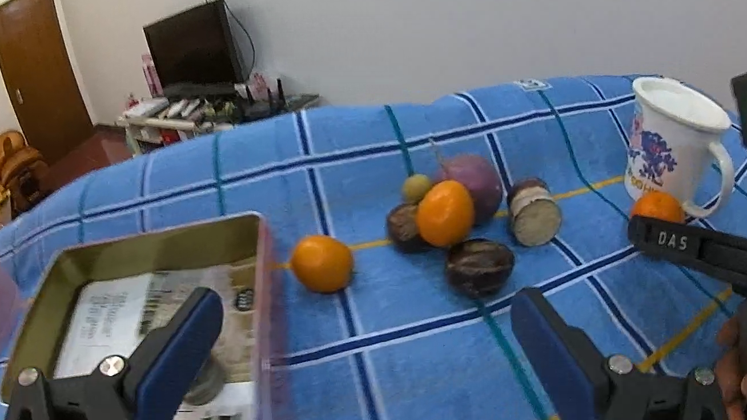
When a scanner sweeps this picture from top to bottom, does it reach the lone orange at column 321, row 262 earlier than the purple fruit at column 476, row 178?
No.
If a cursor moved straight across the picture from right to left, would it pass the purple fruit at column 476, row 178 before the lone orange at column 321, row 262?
Yes.
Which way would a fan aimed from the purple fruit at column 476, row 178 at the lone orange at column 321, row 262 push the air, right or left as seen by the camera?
Left.
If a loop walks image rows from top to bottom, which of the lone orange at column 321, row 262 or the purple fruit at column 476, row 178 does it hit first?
The purple fruit.
